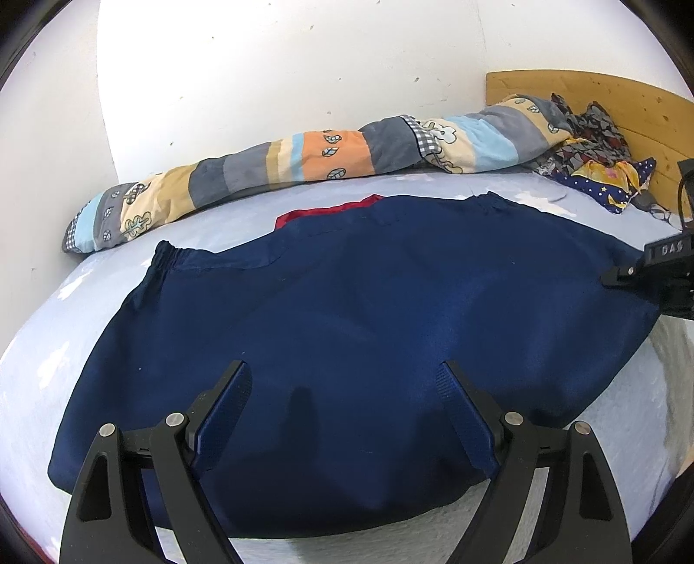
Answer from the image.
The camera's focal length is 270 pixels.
the white wall @ x=282, y=65 to the long patchwork bolster @ x=304, y=161 straight line: 26 inches
estimated depth of the long patchwork bolster @ x=304, y=161: 23 inches
deeper of the white wall @ x=282, y=65 and point x=152, y=344: the white wall @ x=282, y=65
camera range to point x=385, y=82: 35 inches
3D dist point x=151, y=387 to point x=203, y=264: 6 inches
shallower of point x=151, y=387 and point x=229, y=102: point x=151, y=387
3D distance between point x=234, y=293 and point x=162, y=121: 46 inches
depth reading for point x=234, y=293: 9 inches
